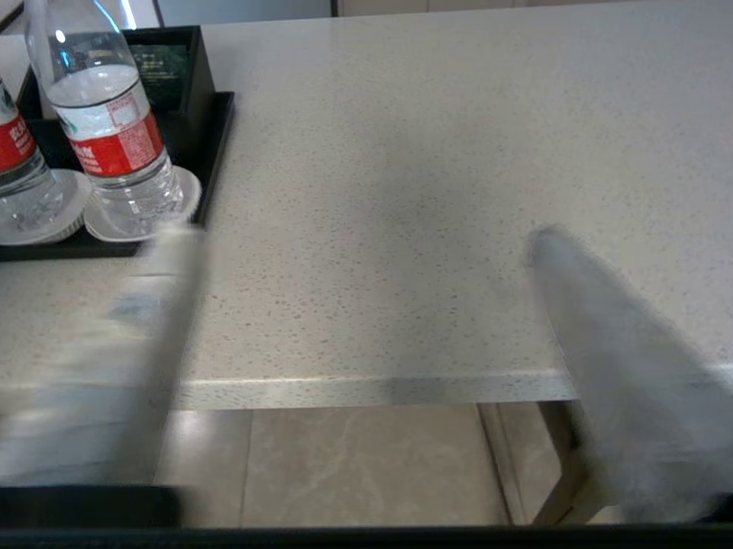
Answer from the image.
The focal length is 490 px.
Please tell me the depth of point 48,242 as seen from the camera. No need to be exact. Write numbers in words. Fifteen inches
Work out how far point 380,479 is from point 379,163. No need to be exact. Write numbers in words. Thirty inches
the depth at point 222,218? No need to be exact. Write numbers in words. Seventeen inches
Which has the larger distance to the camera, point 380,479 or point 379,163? Point 380,479
